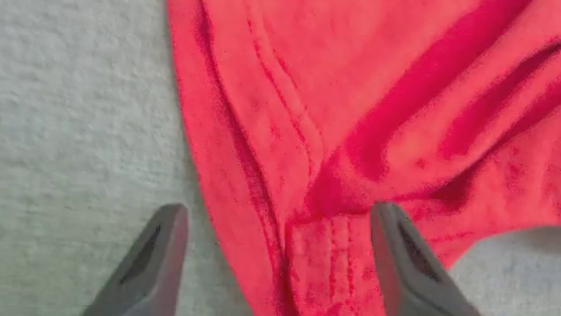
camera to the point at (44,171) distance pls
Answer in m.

0.111 m

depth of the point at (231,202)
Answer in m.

0.132 m

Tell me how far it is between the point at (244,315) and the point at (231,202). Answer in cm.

3.3 cm

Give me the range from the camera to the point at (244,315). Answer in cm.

13.5 cm

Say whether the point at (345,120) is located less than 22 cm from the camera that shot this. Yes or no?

Yes

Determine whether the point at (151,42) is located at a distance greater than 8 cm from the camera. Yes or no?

Yes

